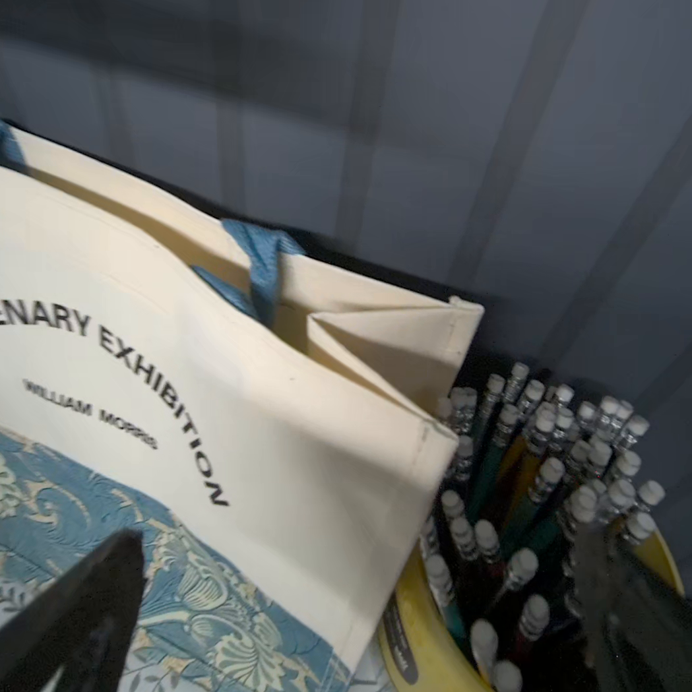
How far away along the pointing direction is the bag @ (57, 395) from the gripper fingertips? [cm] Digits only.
12
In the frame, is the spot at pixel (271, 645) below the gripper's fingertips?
yes
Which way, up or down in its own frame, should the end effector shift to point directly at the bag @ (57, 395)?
down
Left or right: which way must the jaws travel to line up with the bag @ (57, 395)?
left
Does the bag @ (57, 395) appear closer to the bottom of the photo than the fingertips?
no
